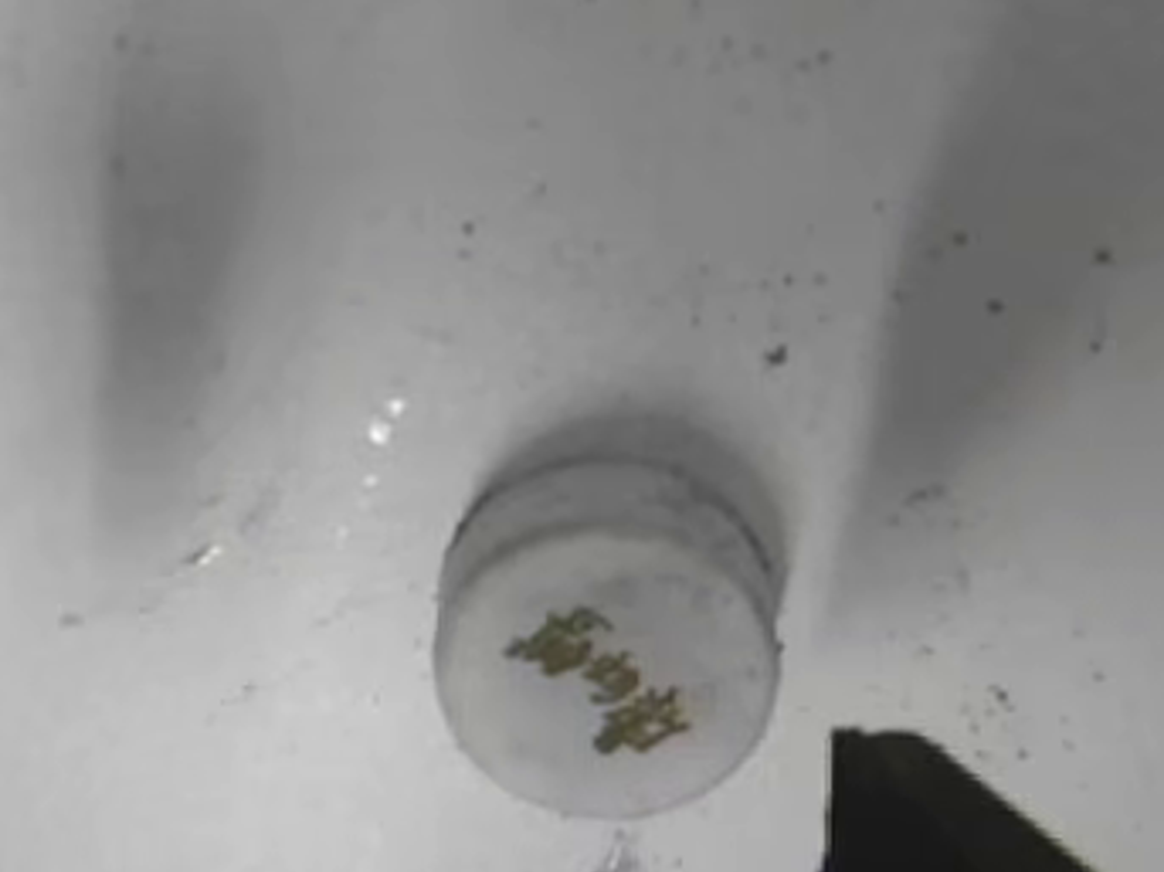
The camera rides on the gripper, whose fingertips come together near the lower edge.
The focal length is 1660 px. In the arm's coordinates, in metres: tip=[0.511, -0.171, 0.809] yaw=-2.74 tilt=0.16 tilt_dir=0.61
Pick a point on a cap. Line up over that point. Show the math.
Cap: pixel (612, 639)
Going straight down, the gripper lands at: (438, 705)
Offset right in the picture ~ 0.014 m
Offset up in the picture ~ 0.007 m
Picture right, in the arm's axes = (cos(yaw), sin(yaw)) = (cos(-2.74), sin(-2.74)) = (-0.920, -0.391)
Picture up, in the arm's axes = (-sin(yaw), cos(yaw)) = (0.391, -0.920)
Move = offset right * picture right + offset up * picture up = 0.014 * (-0.920, -0.391) + 0.007 * (0.391, -0.920) = (-0.010, -0.012) m
Target = tip + move = (0.511, -0.171) + (-0.010, -0.012) = (0.501, -0.183) m
Distance to move = sqrt((-0.010)**2 + (-0.012)**2) = 0.016 m
Already lined up (within 0.02 m)? 0.016 < 0.02, so yes
